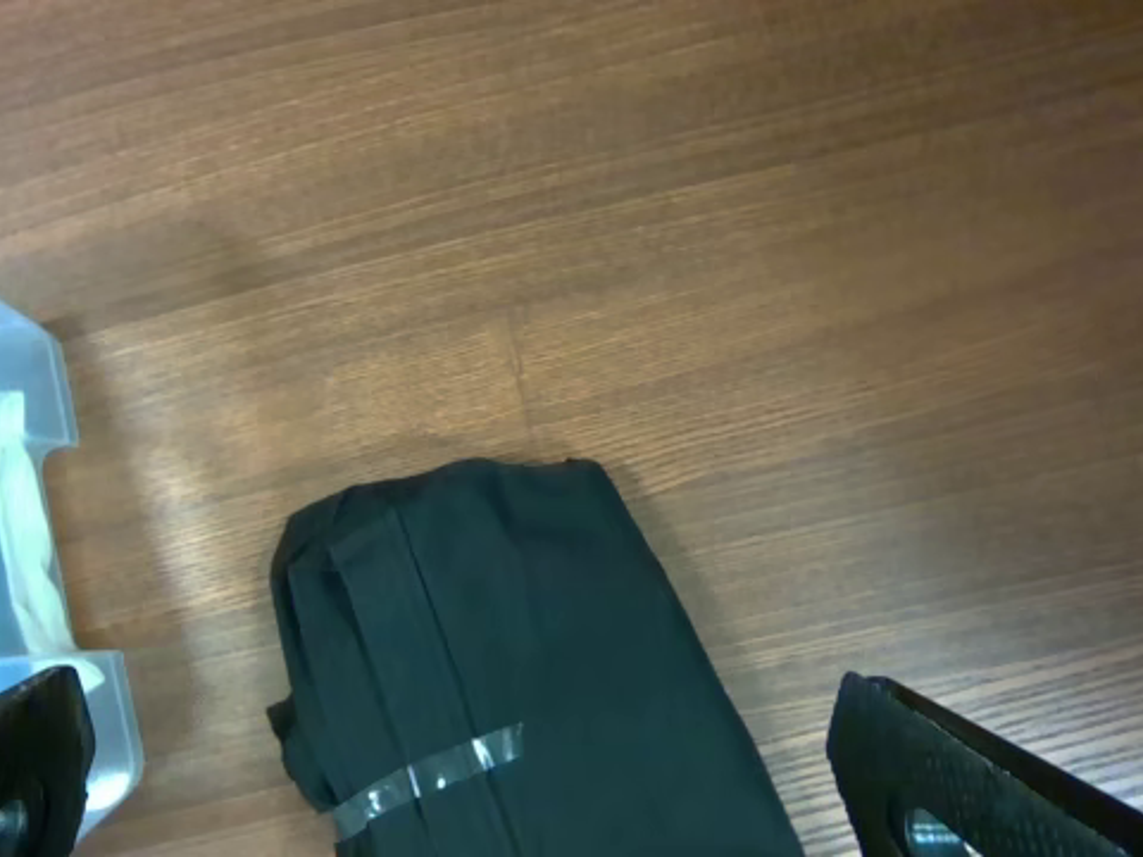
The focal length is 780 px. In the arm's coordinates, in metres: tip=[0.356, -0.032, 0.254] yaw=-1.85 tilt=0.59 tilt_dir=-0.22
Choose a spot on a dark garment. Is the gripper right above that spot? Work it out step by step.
Dark garment: pixel (477, 605)
Where the gripper would land: (500, 598)
Error right in the picture ≈ -0.009 m
Error up in the picture ≈ -0.002 m
Picture right, in the arm's axes = (cos(yaw), sin(yaw)) = (cos(-1.85), sin(-1.85)) = (-0.276, -0.961)
Picture up, in the arm's axes = (-sin(yaw), cos(yaw)) = (0.961, -0.276)
Move = error right × picture right + error up × picture up = -0.009 × (-0.276, -0.961) + (-0.002) × (0.961, -0.276) = (0.001, 0.009) m
New position = tip + move = (0.356, -0.032) + (0.001, 0.009) = (0.357, -0.023) m
Distance to move = √(0.001² + 0.009²) = 0.009 m
Lined up (within 0.02 m)? 0.009 < 0.02, so yes
